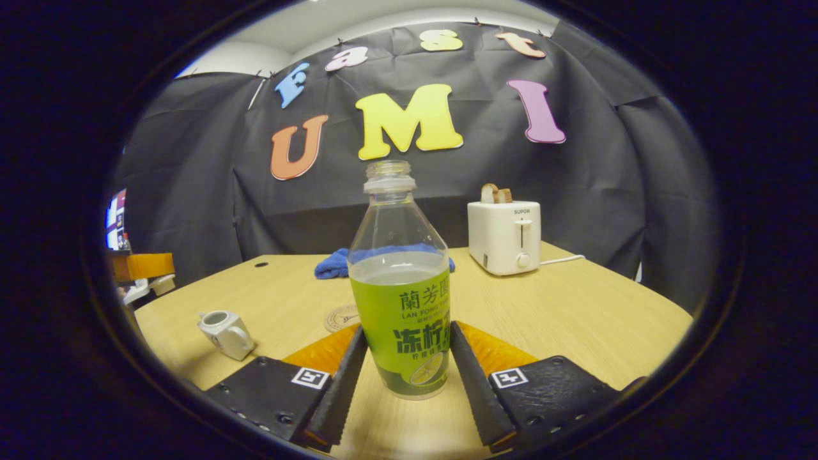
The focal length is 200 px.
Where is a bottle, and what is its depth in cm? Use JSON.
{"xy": [401, 281], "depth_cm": 10.2}
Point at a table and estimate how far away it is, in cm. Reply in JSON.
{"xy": [575, 313], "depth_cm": 20.6}
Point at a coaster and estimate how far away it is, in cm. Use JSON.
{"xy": [340, 317], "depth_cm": 28.5}
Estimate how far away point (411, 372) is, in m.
0.11
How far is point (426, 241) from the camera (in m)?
0.11
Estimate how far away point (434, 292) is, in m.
0.11
